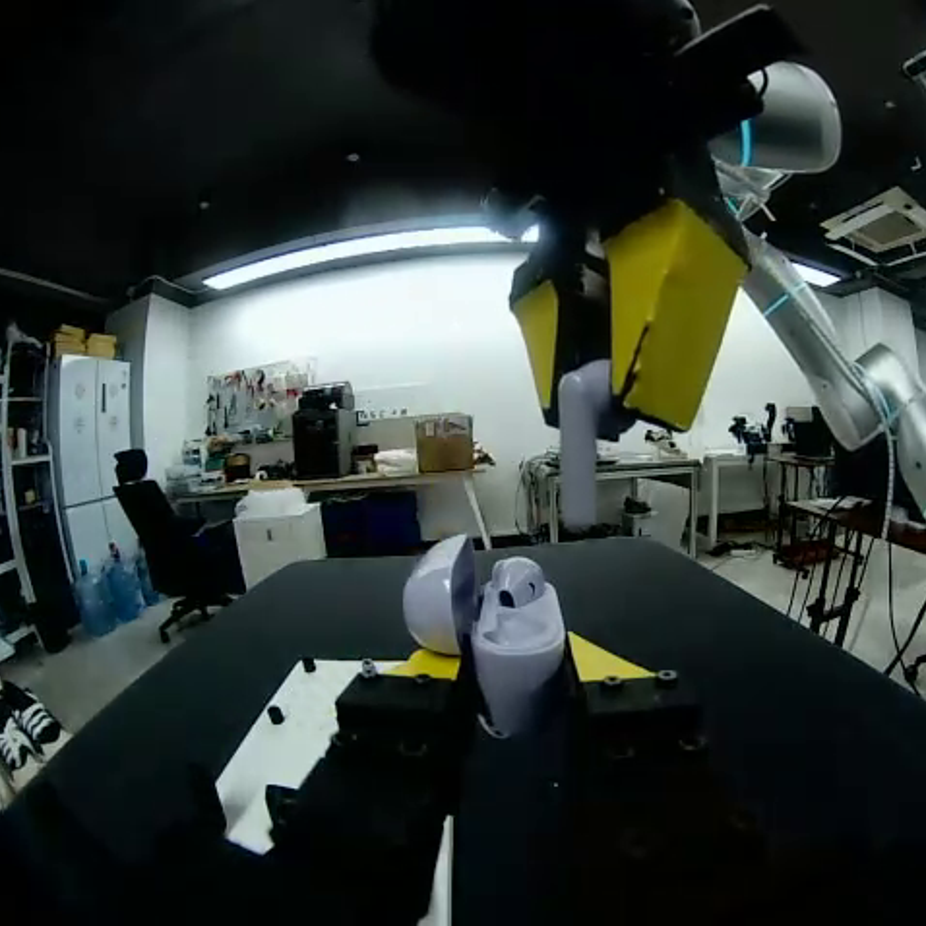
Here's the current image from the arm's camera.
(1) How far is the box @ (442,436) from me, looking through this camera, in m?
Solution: 2.414 m
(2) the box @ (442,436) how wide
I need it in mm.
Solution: 329 mm
